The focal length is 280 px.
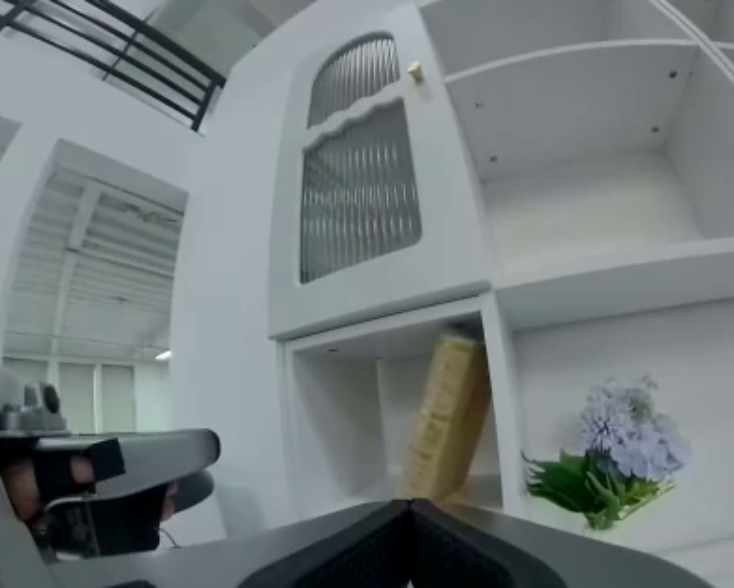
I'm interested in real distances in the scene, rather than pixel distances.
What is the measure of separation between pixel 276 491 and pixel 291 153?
0.793 m

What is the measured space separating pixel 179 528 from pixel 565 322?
86.6 centimetres

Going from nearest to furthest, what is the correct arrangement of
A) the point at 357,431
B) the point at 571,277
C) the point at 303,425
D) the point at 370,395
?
the point at 571,277
the point at 303,425
the point at 357,431
the point at 370,395

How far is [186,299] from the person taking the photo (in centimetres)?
122.9

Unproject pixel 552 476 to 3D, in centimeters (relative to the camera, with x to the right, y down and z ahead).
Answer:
(21.6, 21.0, 24.2)

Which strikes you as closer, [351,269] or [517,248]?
[351,269]

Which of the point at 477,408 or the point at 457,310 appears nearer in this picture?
the point at 457,310

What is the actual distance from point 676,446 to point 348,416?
1.453 feet

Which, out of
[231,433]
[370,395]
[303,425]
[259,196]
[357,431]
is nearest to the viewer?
[303,425]

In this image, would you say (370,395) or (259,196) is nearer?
(370,395)

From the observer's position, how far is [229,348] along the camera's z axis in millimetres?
914

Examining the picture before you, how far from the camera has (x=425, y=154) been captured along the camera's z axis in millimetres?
320

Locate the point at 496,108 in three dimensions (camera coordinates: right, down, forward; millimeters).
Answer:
(183, -296, 387)

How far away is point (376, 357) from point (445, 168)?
13.12 inches

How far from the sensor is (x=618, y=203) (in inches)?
15.19

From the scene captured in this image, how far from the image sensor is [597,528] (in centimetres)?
19.1

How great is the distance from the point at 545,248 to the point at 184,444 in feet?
1.752

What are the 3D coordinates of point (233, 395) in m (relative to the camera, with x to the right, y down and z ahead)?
(-0.435, 0.304, 0.848)

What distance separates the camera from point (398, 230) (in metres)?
0.317

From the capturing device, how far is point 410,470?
0.891 ft

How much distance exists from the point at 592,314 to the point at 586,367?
85 millimetres

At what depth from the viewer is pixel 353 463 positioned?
0.410 m

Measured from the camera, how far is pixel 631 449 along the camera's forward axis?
0.168m
